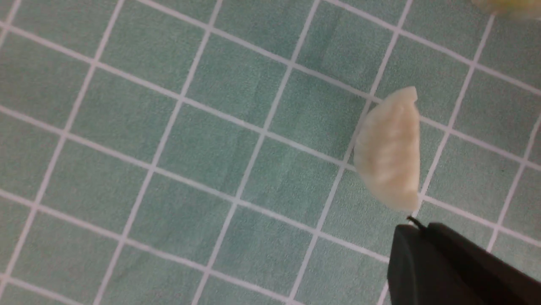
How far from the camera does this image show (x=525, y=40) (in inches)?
8.71

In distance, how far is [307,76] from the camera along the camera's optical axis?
0.697 feet

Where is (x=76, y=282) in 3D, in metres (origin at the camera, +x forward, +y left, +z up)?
(0.203, 0.104, -0.066)

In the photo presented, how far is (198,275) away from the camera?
207mm

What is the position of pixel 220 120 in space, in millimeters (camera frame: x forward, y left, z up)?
(209, 29, 20)

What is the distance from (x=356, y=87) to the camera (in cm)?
21.5

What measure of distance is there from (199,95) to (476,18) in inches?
6.44

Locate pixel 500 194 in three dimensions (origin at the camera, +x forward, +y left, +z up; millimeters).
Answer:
(220, -130, -21)

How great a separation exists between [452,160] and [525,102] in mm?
55

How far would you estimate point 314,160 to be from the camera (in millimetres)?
212

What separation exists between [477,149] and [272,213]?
0.122m

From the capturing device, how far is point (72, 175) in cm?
20.3

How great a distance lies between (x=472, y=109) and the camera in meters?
0.219

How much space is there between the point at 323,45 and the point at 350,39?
16 millimetres

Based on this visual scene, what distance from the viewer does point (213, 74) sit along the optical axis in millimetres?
209

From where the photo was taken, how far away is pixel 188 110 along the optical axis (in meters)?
0.208

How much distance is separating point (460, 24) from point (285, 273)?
6.79 inches

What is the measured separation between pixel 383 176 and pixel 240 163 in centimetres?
7.8
